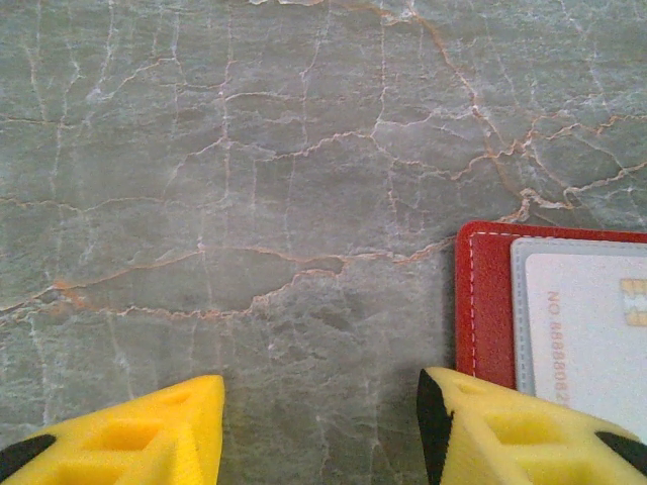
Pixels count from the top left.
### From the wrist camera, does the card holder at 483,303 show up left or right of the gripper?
right

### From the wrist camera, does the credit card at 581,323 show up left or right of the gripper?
right

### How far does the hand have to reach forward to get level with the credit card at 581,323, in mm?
7

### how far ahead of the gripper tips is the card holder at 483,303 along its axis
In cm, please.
1.3

